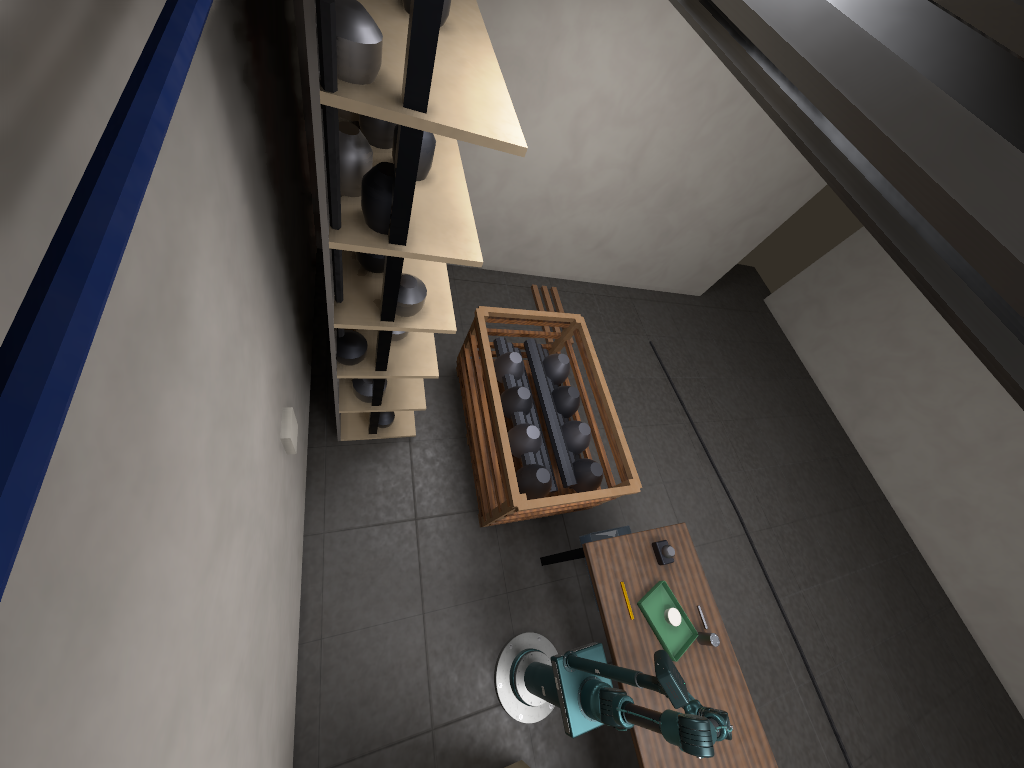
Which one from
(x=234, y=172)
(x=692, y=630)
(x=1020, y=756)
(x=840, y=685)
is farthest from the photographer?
(x=1020, y=756)

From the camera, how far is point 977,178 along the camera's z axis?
39.4 centimetres

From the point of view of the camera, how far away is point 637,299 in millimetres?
5001

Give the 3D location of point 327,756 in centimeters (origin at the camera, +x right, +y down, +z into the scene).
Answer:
(-99.1, 200.0, 200.1)

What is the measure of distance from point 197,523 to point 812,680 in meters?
4.648

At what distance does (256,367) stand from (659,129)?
356.4cm

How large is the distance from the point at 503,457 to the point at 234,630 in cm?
148.5

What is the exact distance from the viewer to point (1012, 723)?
12.406 ft

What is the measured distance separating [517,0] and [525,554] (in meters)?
3.711

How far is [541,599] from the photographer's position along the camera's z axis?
276.2 cm

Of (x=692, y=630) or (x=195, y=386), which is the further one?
(x=692, y=630)

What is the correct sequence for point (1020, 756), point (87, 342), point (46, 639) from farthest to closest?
point (1020, 756) → point (46, 639) → point (87, 342)

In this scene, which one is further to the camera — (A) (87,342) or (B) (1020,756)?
(B) (1020,756)

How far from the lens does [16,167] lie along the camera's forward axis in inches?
13.53

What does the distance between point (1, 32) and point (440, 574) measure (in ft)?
9.213

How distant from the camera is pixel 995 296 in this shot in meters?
0.499

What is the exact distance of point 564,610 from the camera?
278.2 centimetres

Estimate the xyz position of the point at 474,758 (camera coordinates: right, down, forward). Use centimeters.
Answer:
(-22.2, 221.7, 220.7)

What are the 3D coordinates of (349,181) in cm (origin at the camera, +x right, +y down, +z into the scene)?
(-56.8, -70.7, 130.2)

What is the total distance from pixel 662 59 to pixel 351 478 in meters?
3.795

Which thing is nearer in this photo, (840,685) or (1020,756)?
(840,685)

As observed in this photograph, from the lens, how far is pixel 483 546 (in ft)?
9.175

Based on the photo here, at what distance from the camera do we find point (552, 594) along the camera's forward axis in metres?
2.806
